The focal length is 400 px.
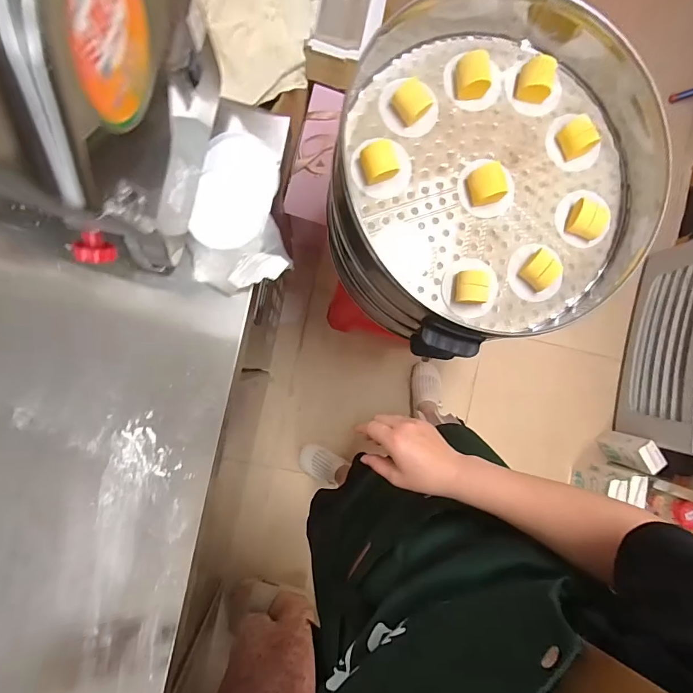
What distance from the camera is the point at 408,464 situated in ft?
1.440

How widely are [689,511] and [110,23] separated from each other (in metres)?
1.553

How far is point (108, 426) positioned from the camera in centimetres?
52.9

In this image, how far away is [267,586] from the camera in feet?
4.238

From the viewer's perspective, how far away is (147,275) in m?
0.552

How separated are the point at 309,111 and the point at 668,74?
1.434 metres

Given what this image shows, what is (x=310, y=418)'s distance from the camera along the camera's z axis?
54.35 inches

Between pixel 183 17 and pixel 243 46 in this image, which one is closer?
pixel 183 17

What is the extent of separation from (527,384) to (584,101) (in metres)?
0.939

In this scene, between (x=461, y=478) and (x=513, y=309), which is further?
(x=513, y=309)

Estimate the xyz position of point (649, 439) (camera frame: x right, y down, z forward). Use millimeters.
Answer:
(961, 296, 1212)

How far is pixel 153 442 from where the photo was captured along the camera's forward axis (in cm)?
53.3

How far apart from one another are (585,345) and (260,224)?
4.676ft

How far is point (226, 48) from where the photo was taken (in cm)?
75.2

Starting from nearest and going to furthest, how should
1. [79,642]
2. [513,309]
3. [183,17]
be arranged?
[183,17], [79,642], [513,309]

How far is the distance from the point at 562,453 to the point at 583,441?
0.287 ft

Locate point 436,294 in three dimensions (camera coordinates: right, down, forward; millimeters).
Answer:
(155, -86, 683)

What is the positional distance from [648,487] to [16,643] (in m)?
1.526

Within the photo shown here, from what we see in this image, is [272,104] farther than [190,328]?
Yes

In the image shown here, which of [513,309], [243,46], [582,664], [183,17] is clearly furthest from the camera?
[243,46]

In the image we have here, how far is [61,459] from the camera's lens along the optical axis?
1.719 feet

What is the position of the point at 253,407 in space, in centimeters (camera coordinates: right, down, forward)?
(-26.3, 18.0, 117.1)

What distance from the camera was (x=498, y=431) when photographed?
1.383 metres
